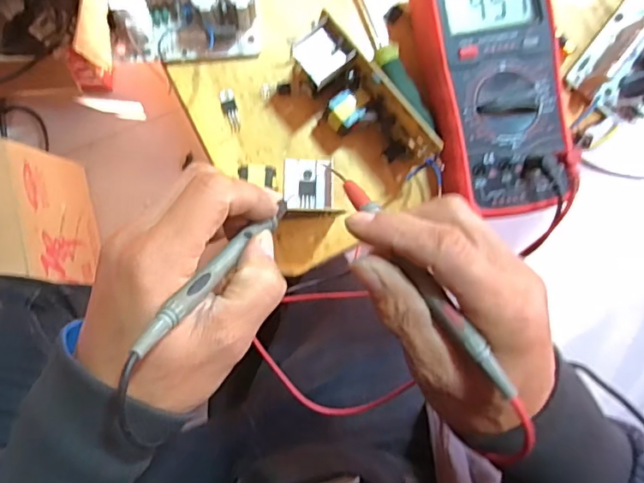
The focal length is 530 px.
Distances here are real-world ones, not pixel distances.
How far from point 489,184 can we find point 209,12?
224 millimetres

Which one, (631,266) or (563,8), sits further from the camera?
(631,266)

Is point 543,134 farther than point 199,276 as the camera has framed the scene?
Yes

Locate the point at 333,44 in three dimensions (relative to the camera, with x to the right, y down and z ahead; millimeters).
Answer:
(7, -130, 337)

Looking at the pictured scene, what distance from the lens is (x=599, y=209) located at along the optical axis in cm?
96.4

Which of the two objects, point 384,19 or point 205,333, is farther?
point 384,19

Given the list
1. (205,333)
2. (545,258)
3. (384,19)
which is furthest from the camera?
(545,258)

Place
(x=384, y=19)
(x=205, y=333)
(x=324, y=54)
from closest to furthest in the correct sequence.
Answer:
(x=205, y=333)
(x=324, y=54)
(x=384, y=19)

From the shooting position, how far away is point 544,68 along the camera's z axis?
356mm

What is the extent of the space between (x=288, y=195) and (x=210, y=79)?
0.123m

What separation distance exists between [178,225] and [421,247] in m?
0.109

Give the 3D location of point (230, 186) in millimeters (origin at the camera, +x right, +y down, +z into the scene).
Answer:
(-43, -26, 244)

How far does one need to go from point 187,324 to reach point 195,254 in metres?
0.032

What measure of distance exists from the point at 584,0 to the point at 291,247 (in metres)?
0.302

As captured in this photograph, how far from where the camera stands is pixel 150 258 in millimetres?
228

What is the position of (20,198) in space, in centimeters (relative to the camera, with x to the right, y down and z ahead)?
(-36.8, -5.4, 63.1)

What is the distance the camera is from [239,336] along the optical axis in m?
0.245

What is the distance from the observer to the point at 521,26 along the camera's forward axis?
0.351m

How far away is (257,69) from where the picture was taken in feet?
1.262

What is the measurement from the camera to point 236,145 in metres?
0.384

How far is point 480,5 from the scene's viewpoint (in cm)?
35.0

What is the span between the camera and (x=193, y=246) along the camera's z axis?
0.235 m

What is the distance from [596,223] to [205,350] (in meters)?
0.904
